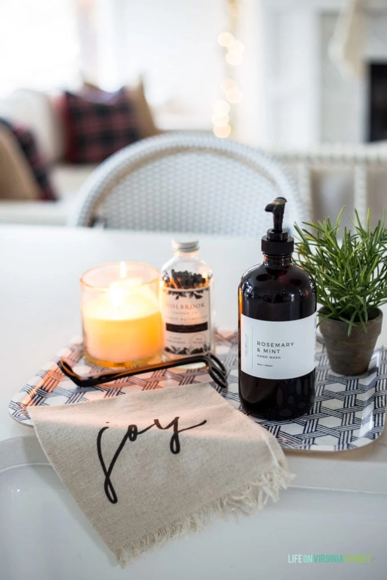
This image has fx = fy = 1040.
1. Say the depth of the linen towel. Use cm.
93.3
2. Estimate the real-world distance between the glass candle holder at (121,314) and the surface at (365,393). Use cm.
27.6
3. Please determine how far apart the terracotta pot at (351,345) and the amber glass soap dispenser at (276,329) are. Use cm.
12.7
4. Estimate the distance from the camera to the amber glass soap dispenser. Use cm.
94.7
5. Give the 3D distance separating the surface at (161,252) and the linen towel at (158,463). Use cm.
63.6
